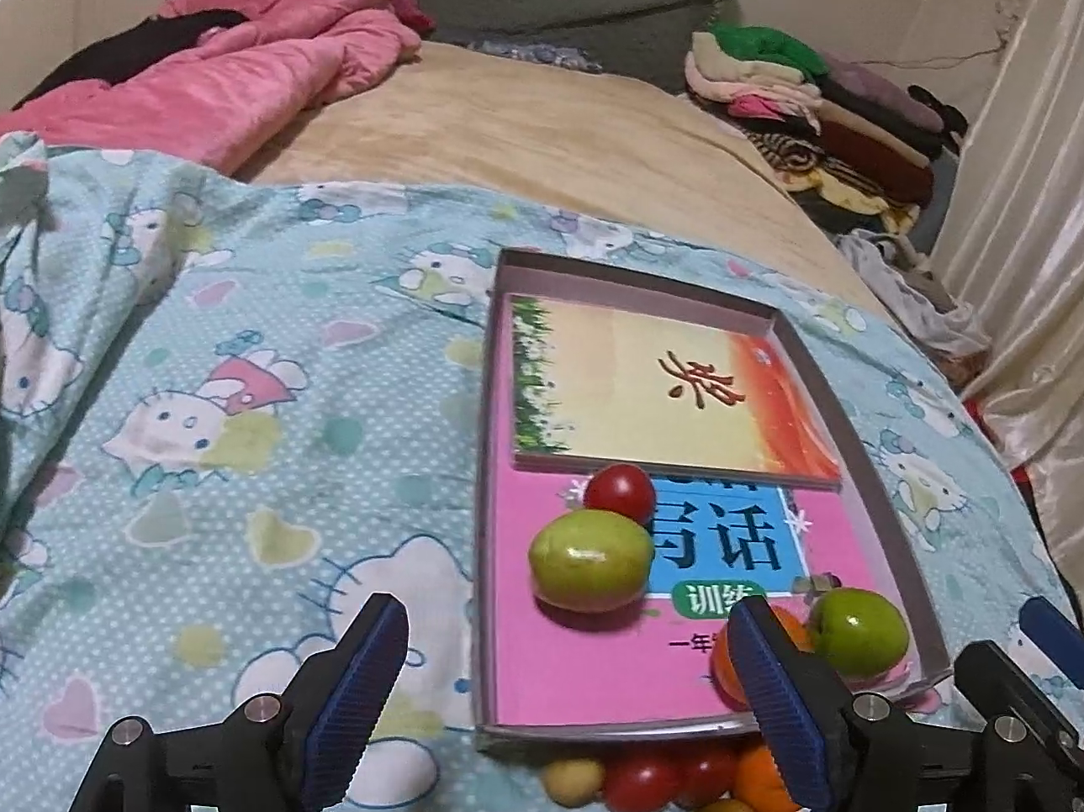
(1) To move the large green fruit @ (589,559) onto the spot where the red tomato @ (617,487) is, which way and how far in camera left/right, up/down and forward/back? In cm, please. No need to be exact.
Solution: Right: 1 cm, then up: 2 cm, then forward: 4 cm
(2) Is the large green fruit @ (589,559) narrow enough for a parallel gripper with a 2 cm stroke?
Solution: No
